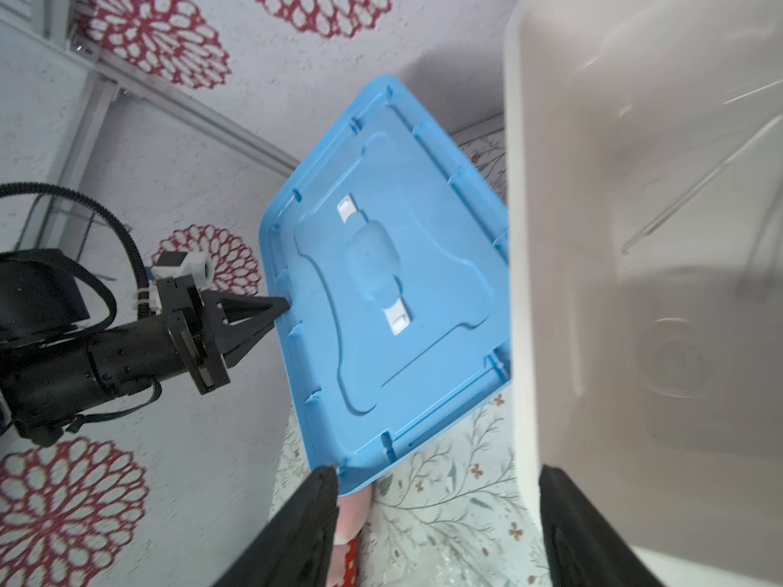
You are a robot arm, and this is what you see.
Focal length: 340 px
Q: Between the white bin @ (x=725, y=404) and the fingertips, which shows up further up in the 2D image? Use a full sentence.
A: In the 2D image, the white bin @ (x=725, y=404) appears further up.
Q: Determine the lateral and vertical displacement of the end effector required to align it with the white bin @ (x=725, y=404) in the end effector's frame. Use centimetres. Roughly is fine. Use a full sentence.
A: The sideways and vertical offset from the gripper's axis to the white bin @ (x=725, y=404) is 21 cm right and 9 cm down.
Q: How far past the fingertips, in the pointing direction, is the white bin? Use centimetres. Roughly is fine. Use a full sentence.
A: The white bin lies ahead of the gripper tips, along the gripper axis, by 13 cm.
